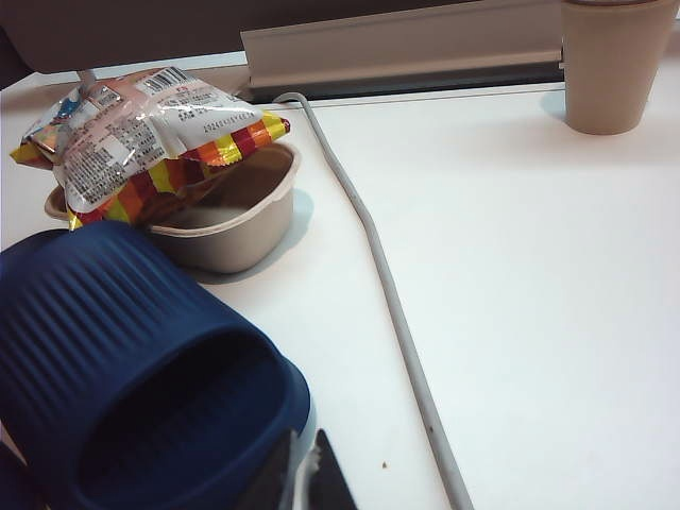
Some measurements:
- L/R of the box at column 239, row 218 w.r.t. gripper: left
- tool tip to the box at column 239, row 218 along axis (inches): 7
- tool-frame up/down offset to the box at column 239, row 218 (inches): 2 down
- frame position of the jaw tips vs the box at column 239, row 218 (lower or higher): lower
